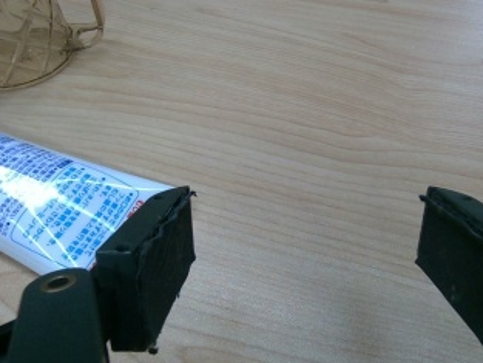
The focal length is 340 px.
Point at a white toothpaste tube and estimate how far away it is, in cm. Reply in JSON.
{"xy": [42, 203], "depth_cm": 13.5}
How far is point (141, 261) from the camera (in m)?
0.065
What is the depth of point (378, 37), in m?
0.240
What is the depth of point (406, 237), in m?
0.151
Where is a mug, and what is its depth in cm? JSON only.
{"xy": [14, 42], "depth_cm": 19.3}
